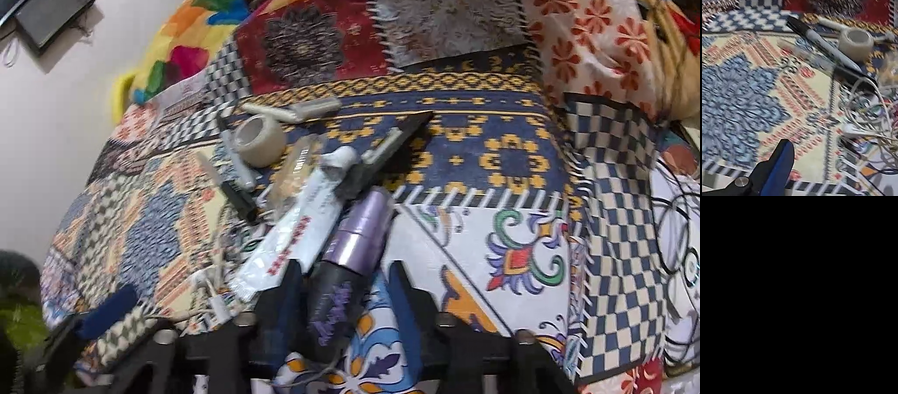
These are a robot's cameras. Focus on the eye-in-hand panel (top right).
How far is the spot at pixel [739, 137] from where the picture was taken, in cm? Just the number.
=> 16.5
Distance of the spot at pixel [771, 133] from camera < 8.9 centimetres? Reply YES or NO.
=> NO.
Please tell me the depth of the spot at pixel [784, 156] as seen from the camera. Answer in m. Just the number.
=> 0.103
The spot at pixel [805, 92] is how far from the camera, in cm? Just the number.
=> 19.0
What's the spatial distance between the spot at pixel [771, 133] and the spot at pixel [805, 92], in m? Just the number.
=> 0.053
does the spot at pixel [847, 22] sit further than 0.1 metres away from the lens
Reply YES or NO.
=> YES.
